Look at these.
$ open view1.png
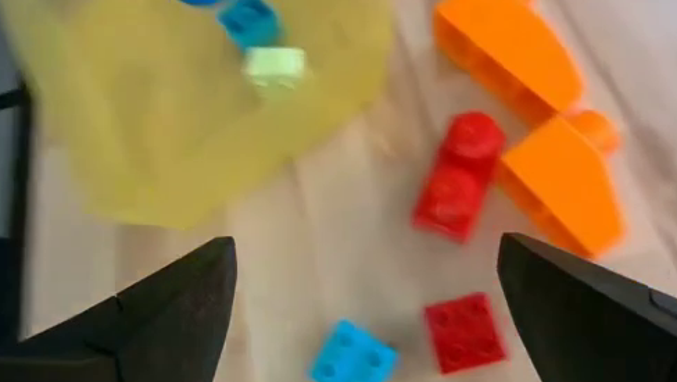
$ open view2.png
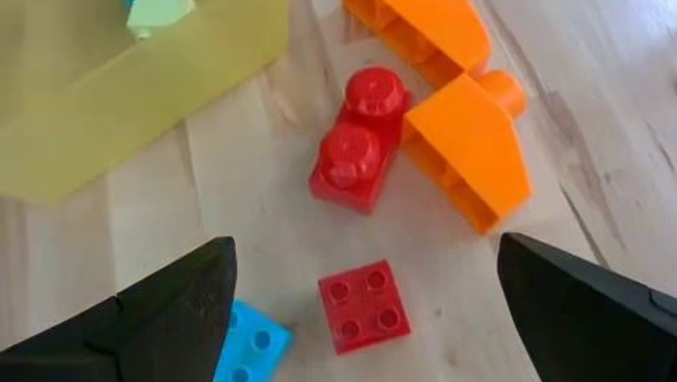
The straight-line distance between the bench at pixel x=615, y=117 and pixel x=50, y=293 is 298 millimetres.
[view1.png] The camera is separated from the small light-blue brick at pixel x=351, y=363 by 215 millimetres.
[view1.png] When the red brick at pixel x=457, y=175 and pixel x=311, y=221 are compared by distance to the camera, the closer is the red brick at pixel x=457, y=175.
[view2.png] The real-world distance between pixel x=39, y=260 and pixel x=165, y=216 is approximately 67 millimetres.
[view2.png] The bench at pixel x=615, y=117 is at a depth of 233 millimetres.
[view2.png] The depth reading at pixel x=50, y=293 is 219 millimetres.
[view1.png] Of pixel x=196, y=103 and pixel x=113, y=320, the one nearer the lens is pixel x=113, y=320.
